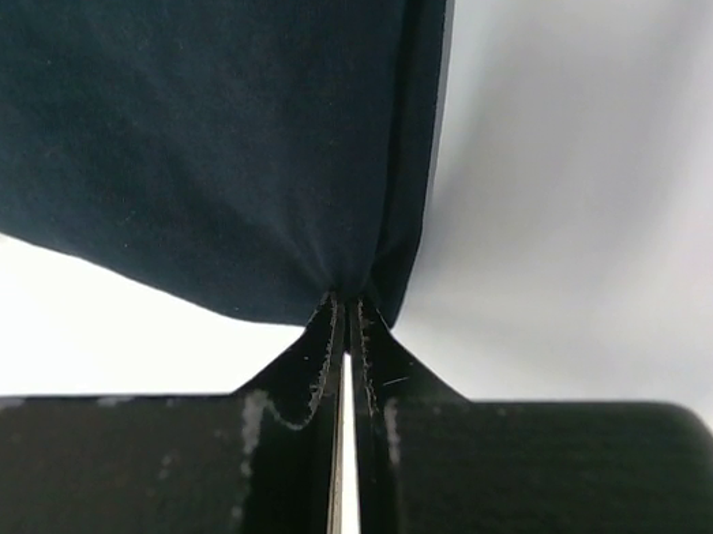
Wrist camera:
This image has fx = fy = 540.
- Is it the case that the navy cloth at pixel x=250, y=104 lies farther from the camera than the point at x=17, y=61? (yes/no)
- No
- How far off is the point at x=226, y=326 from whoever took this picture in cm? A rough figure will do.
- The estimated depth of the point at x=226, y=326 from the camera is 20 cm.
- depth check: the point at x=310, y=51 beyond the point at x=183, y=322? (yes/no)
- No
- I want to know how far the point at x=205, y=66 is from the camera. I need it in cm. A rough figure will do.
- The depth of the point at x=205, y=66 is 16 cm.
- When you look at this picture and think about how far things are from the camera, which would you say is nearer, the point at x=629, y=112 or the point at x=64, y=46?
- For the point at x=629, y=112 versus the point at x=64, y=46, closer to the camera is the point at x=629, y=112.
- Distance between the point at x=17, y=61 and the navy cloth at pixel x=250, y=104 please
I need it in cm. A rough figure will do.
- The segment joining the point at x=17, y=61 and the navy cloth at pixel x=250, y=104 has a length of 11 cm.
